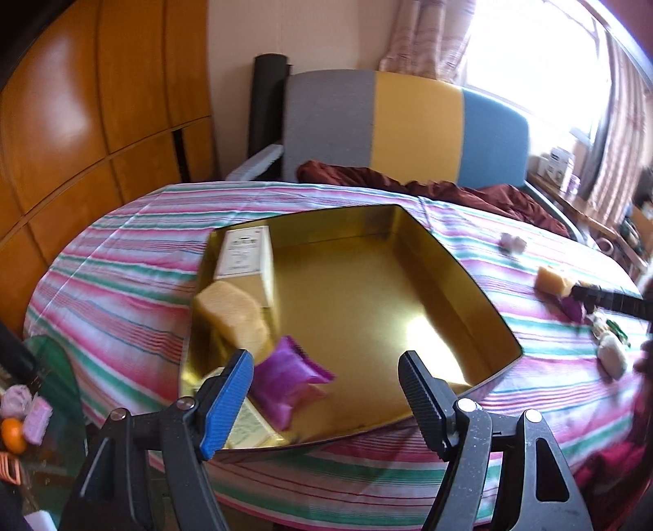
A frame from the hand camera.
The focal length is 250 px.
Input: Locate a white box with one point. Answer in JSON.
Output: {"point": [245, 255]}
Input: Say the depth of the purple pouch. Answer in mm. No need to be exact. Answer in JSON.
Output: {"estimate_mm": 177}
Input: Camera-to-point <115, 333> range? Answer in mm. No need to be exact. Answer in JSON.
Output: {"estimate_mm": 234}
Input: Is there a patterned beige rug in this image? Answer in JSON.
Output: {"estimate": false}
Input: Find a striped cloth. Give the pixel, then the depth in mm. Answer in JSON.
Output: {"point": [123, 262], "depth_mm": 343}
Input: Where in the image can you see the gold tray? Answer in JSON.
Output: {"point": [482, 298]}
